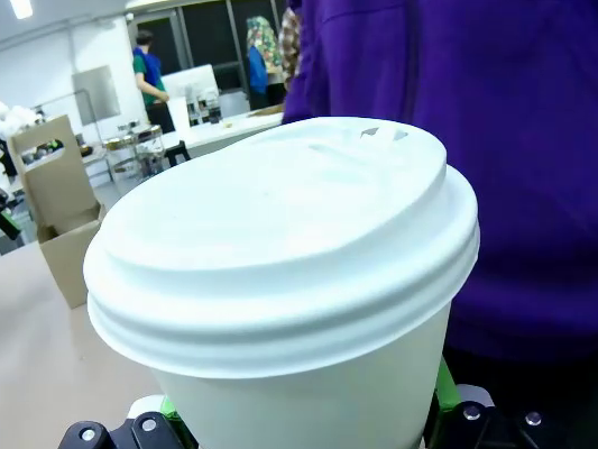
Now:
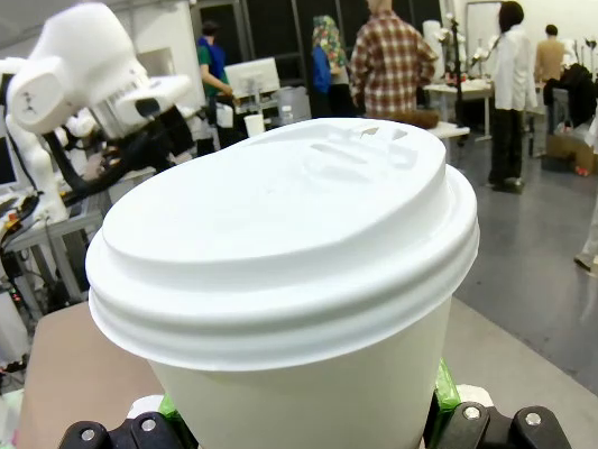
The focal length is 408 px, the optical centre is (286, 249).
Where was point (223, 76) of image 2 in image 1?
[159, 84]
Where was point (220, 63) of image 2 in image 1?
[156, 71]
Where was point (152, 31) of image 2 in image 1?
[90, 50]
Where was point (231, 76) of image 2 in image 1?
[169, 85]
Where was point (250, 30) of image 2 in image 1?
[188, 41]
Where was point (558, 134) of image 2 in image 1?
hidden
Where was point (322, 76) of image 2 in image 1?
[259, 77]
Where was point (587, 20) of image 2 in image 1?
hidden
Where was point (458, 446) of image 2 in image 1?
on the gripper
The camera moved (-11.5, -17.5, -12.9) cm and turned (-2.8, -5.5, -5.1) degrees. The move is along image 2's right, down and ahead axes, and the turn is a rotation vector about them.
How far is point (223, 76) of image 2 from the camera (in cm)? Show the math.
In image 1: (159, 84)
Lens distortion: too large to triangulate
Estimated depth ≈ 398.7 cm
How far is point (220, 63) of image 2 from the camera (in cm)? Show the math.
In image 1: (156, 71)
Lens distortion: too large to triangulate
Estimated depth ≈ 389.3 cm
